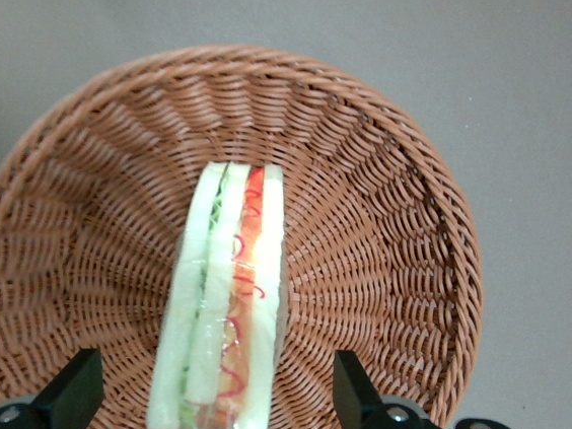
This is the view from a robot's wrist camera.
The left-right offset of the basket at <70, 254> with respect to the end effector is 103 mm left.
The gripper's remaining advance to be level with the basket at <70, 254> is 94 mm.
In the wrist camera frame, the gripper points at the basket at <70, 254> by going up.
